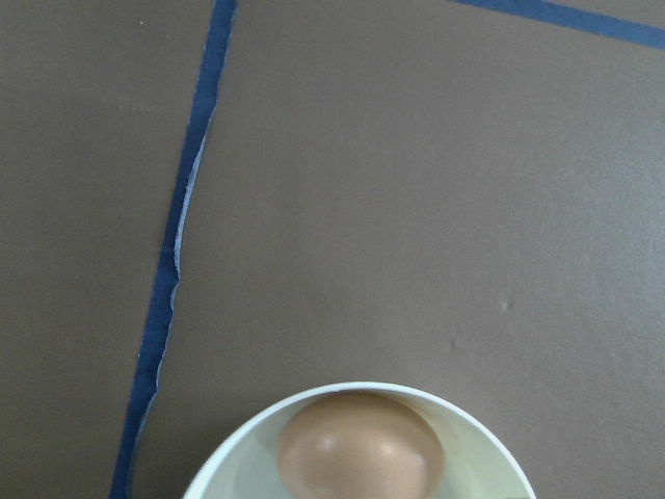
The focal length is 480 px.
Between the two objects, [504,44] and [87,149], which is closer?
[87,149]

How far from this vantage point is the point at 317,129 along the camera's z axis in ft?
0.689

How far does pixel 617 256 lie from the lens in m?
0.217

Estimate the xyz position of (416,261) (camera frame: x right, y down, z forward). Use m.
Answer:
(0.036, 0.004, 0.209)

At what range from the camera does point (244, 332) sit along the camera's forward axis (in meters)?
0.199

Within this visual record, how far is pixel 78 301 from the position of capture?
0.637 ft

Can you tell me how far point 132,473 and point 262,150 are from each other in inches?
5.53

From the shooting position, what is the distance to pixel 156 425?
0.631 ft

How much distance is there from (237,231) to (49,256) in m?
0.075

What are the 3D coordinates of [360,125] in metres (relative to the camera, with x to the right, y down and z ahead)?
(0.012, -0.056, 0.212)

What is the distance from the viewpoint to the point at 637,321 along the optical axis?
215 mm

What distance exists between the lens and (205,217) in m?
0.202

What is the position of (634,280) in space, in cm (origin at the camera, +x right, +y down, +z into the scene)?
(13.6, 1.3, 21.7)

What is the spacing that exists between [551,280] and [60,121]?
0.722 ft

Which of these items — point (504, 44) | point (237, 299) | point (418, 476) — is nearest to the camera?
point (418, 476)

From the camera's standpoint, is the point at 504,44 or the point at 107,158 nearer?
the point at 107,158

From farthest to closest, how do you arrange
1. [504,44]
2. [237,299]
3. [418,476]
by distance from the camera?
1. [504,44]
2. [237,299]
3. [418,476]

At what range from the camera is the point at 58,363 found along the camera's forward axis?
19.1 centimetres

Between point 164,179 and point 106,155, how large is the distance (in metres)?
0.026

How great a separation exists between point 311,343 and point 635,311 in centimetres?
14.6

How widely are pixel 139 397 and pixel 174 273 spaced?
0.051 metres

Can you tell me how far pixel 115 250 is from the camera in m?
0.197

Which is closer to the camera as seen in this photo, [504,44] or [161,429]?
[161,429]
